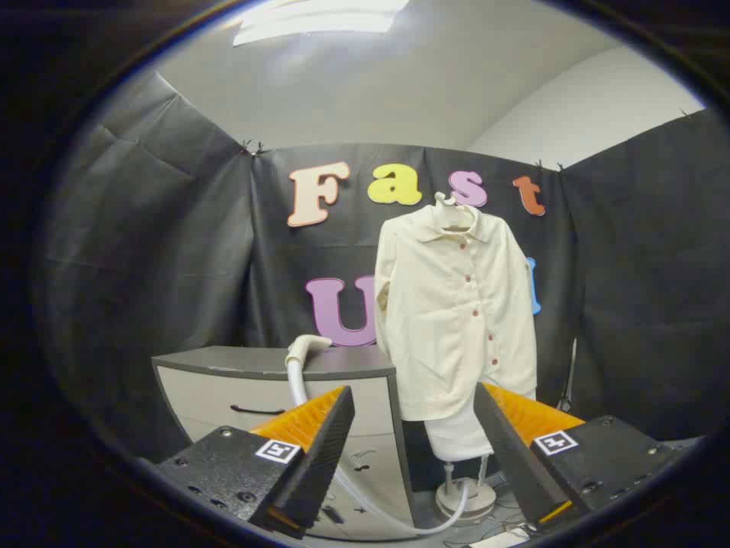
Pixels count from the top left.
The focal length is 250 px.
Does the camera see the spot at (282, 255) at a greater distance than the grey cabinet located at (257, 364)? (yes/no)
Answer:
yes
